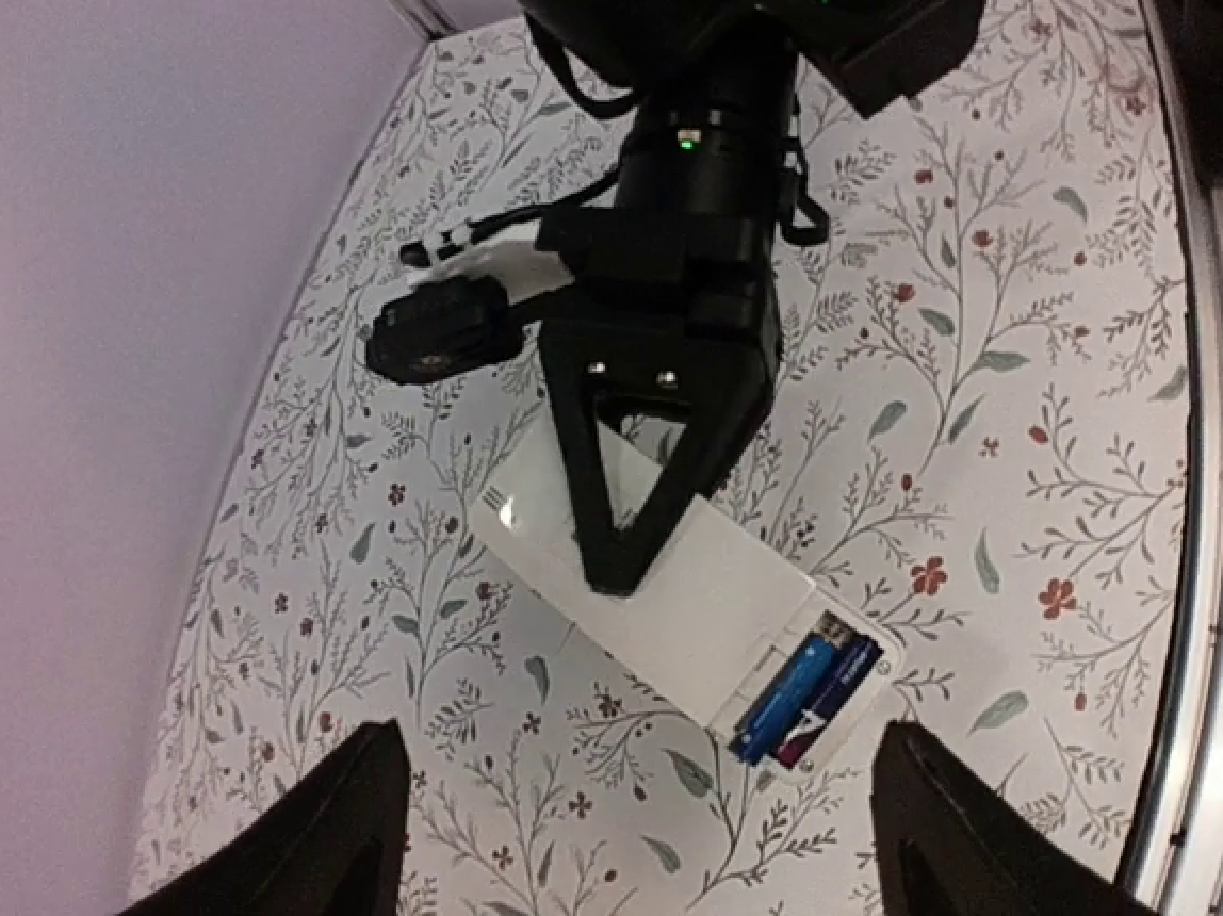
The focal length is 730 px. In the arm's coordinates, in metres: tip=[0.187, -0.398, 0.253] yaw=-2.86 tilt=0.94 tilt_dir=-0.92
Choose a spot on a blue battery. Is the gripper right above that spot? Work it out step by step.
Blue battery: pixel (797, 682)
Spot straight below the gripper: (819, 731)
Gap right in the picture ~ -0.005 m
Gap up in the picture ~ 0.015 m
Picture right, in the arm's axes = (cos(yaw), sin(yaw)) = (cos(-2.86), sin(-2.86)) = (-0.961, -0.278)
Picture up, in the arm's axes = (-sin(yaw), cos(yaw)) = (0.278, -0.961)
Move = gap right * picture right + gap up * picture up = -0.005 * (-0.961, -0.278) + 0.015 * (0.278, -0.961) = (0.009, -0.013) m
New position = tip + move = (0.187, -0.398) + (0.009, -0.013) = (0.196, -0.411) m
Length of the move = sqrt(0.009**2 + (-0.013)**2) = 0.016 m
Lined up (within 0.02 m)? 0.016 < 0.02, so yes
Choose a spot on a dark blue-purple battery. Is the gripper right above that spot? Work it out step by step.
Dark blue-purple battery: pixel (863, 650)
Spot straight below the gripper: (819, 731)
Gap right in the picture ~ 0.014 m
Gap up in the picture ~ 0.023 m
Picture right, in the arm's axes = (cos(yaw), sin(yaw)) = (cos(-2.86), sin(-2.86)) = (-0.961, -0.278)
Picture up, in the arm's axes = (-sin(yaw), cos(yaw)) = (0.278, -0.961)
Move = gap right * picture right + gap up * picture up = 0.014 * (-0.961, -0.278) + 0.023 * (0.278, -0.961) = (-0.007, -0.026) m
New position = tip + move = (0.187, -0.398) + (-0.007, -0.026) = (0.180, -0.424) m
Length of the move = sqrt((-0.007)**2 + (-0.026)**2) = 0.027 m
Lined up (within 0.02 m)? 0.027 >= 0.02, so no
